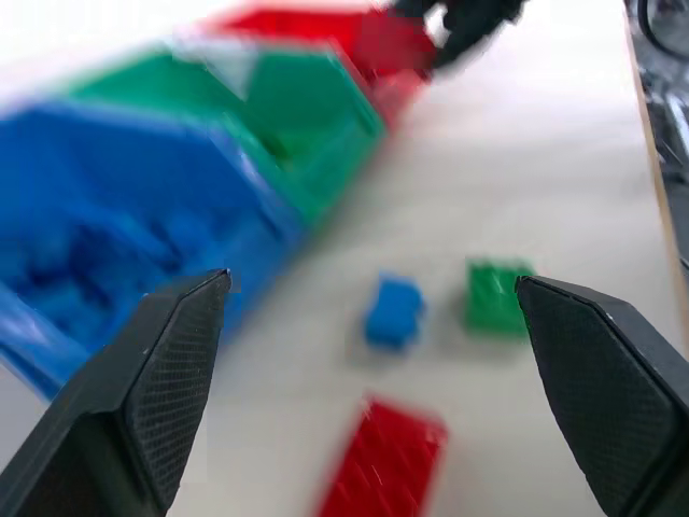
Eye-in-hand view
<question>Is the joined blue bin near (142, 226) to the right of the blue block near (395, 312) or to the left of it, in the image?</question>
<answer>left</answer>
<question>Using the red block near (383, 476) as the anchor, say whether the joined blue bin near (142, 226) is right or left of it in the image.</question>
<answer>left</answer>
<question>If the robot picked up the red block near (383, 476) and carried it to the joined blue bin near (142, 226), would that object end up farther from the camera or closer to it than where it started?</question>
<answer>farther</answer>
